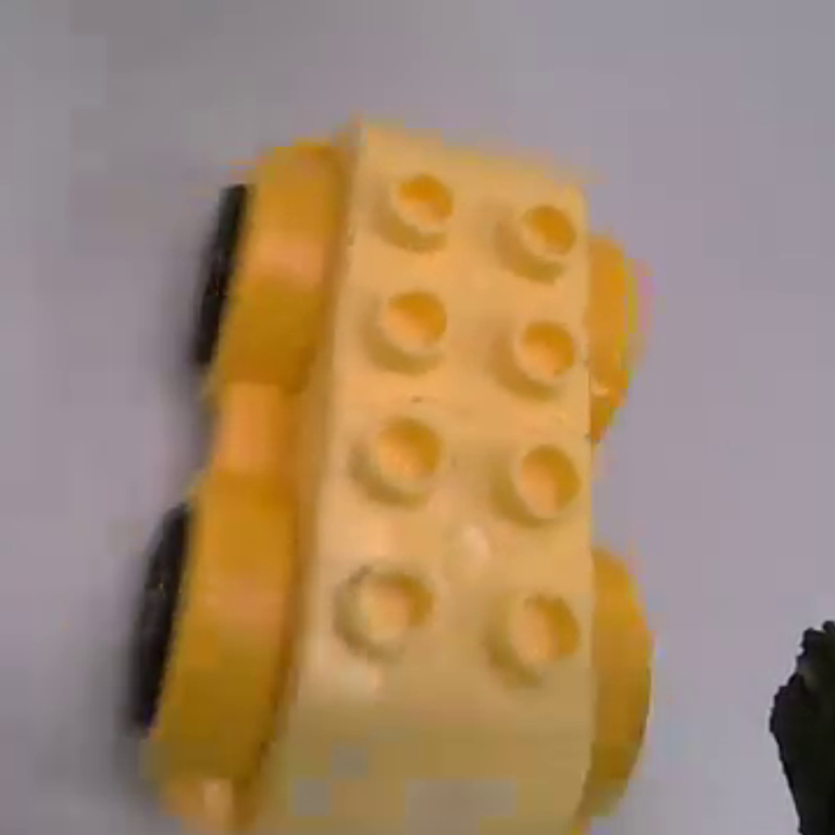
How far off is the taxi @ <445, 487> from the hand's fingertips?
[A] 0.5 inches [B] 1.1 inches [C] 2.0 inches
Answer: B
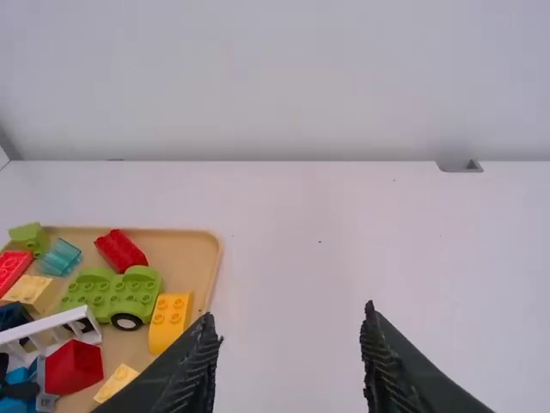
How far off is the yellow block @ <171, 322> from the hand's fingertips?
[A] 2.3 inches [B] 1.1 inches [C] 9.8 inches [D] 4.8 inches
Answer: C
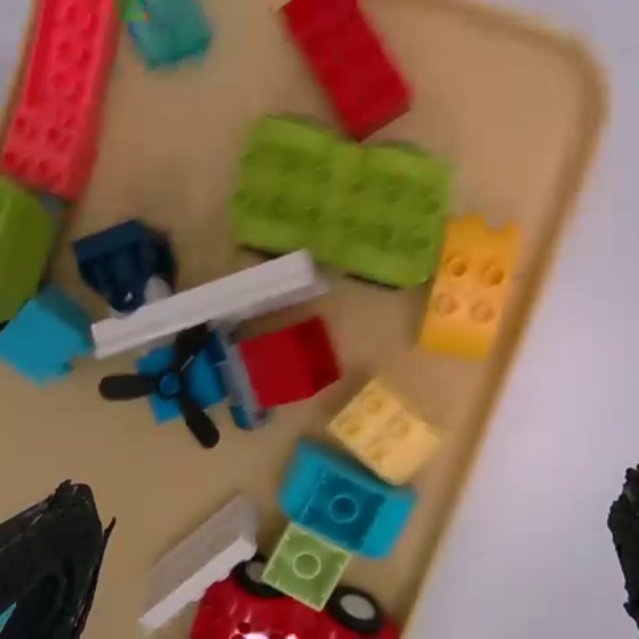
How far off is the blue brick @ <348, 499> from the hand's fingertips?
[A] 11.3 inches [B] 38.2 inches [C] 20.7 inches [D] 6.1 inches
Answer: D
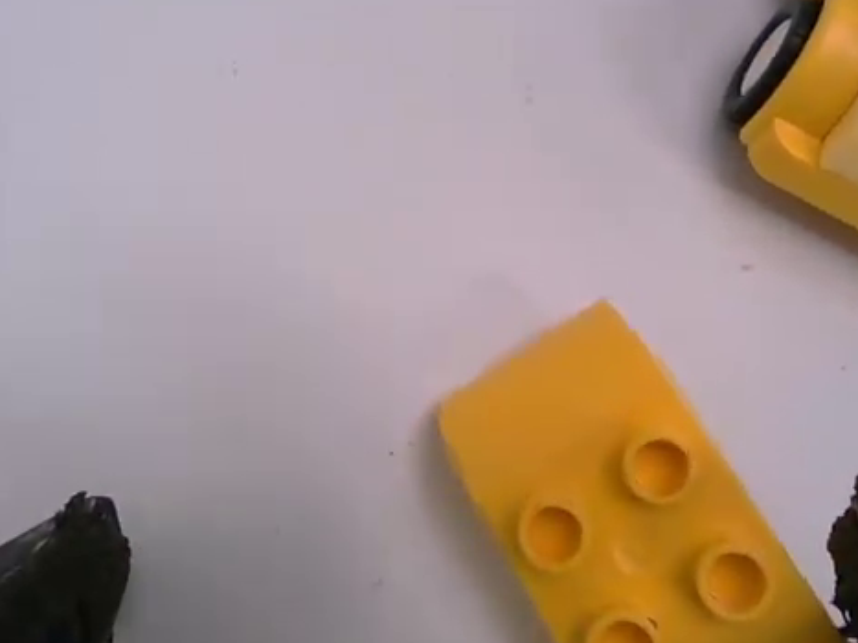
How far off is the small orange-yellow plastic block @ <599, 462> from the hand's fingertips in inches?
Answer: 0.8 inches.
